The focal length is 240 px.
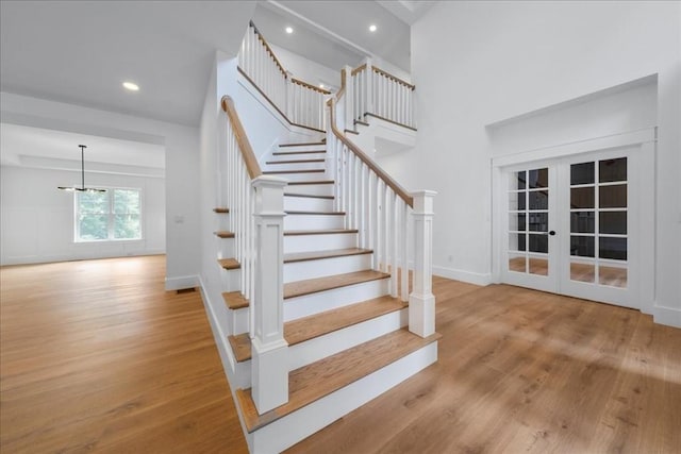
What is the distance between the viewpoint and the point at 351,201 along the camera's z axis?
252cm

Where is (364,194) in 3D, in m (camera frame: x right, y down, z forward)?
(0.23, -0.31, 2.32)

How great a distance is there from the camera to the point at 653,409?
1.32m

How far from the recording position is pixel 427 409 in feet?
4.37

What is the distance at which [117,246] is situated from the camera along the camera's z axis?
23.7 ft

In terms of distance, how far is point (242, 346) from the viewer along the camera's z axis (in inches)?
50.7

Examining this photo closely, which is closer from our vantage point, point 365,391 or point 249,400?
point 249,400

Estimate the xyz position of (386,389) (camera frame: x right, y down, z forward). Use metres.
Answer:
(0.28, 0.97, 1.46)

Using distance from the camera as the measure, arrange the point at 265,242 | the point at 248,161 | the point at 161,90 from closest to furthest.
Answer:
the point at 265,242 → the point at 248,161 → the point at 161,90

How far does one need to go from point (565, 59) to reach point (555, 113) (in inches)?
23.5

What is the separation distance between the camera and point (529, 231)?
353 centimetres

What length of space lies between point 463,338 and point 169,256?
4.04 meters

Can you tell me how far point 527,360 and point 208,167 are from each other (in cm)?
341

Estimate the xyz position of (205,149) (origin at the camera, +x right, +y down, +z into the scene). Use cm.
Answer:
(-159, -92, 288)

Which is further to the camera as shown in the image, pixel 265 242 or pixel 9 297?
pixel 9 297

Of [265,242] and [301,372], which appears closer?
[265,242]

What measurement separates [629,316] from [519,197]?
5.92ft

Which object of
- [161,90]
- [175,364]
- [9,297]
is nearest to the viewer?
[175,364]

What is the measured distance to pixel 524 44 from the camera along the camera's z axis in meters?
3.26

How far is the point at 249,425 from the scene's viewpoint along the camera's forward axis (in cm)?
101

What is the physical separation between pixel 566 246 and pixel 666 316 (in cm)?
105

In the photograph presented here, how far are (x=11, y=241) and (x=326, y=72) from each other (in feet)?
29.9

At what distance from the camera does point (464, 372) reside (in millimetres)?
1638
